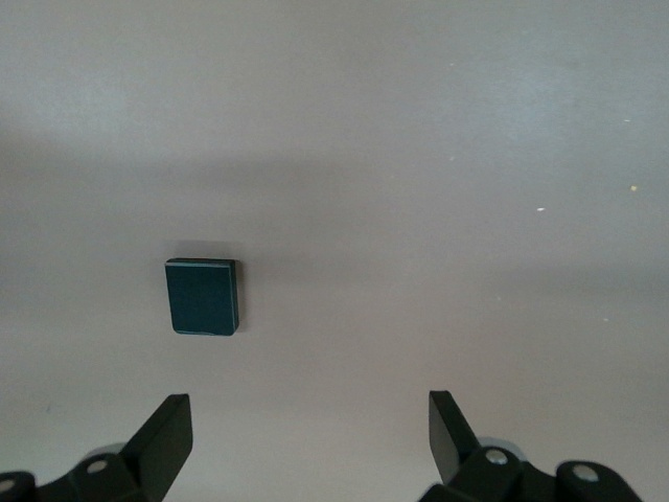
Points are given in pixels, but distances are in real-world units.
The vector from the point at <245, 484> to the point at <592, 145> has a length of 55.3 cm.
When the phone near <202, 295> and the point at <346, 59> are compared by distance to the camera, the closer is the point at <346, 59>.
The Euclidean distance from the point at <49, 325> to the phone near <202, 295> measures 21.0 cm.
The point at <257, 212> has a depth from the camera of 41.5 cm.
